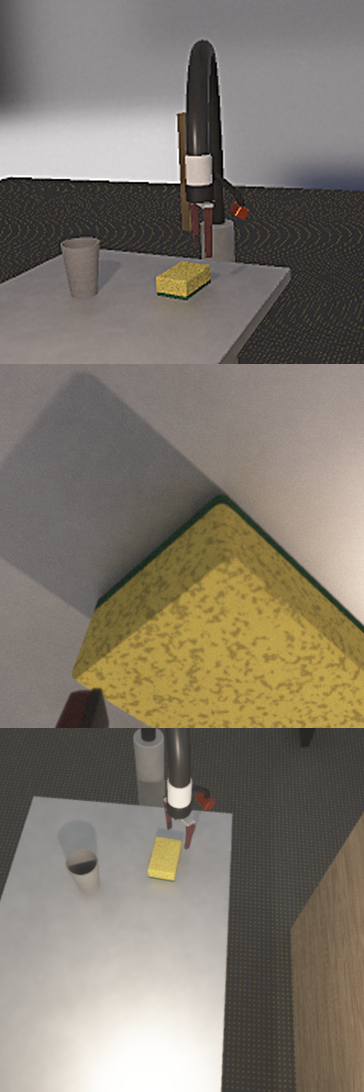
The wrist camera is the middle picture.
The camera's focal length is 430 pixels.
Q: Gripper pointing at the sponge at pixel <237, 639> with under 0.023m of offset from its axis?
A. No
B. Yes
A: B.
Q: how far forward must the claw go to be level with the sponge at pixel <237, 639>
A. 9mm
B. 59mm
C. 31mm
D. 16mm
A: C.
